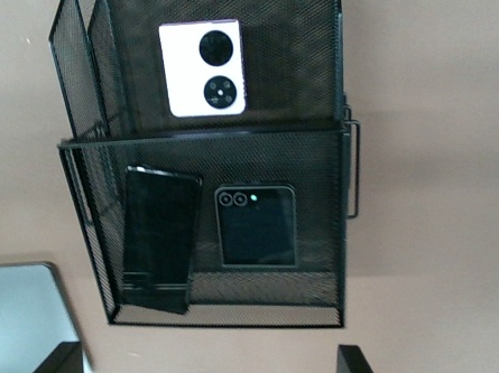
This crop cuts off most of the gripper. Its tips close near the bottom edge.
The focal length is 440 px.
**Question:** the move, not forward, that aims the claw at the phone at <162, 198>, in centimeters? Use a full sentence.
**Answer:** In the wrist camera view, aligning the jaws with the phone at <162, 198> takes a move of 6.3 cm to the left and 3.0 cm up.

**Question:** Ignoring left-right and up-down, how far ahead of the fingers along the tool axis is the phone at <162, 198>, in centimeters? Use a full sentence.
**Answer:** The remaining forward travel before the fingers are even with the phone at <162, 198> is 25.3 cm.

